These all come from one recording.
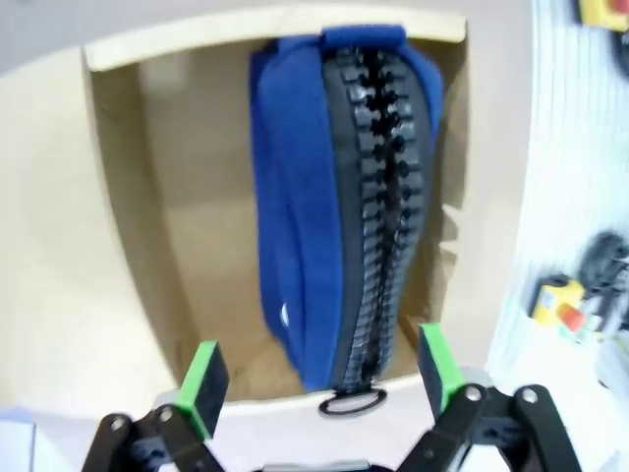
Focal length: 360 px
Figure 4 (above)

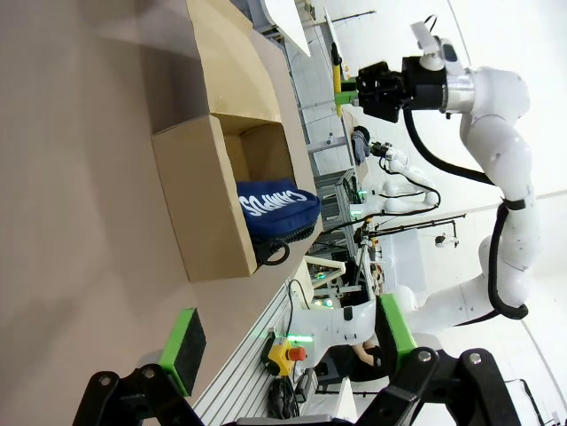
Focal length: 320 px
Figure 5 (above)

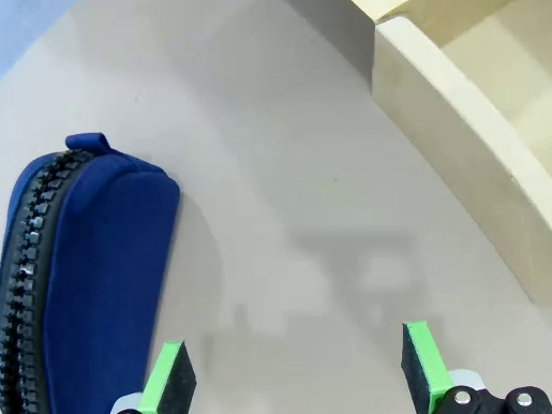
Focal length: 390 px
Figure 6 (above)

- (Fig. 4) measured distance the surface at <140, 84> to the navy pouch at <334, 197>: 16.6 cm
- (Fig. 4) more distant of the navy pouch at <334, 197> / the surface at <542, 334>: the surface at <542, 334>
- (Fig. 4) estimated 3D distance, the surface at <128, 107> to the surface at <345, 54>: 13.6 cm
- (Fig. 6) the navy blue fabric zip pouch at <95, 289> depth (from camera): 20.2 cm
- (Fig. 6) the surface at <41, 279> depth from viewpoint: 17.0 cm
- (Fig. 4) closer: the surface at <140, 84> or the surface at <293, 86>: the surface at <293, 86>
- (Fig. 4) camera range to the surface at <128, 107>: 18.0 cm
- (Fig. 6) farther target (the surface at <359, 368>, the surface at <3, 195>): the surface at <3, 195>
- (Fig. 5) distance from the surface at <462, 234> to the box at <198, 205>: 395.5 cm
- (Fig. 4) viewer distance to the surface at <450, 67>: 16.6 cm
